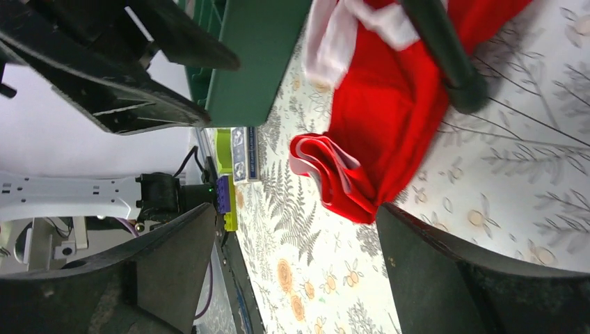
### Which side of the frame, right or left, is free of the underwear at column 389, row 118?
Left

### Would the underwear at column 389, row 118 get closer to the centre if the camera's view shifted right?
Yes

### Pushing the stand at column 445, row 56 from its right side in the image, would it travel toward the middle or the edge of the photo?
The middle

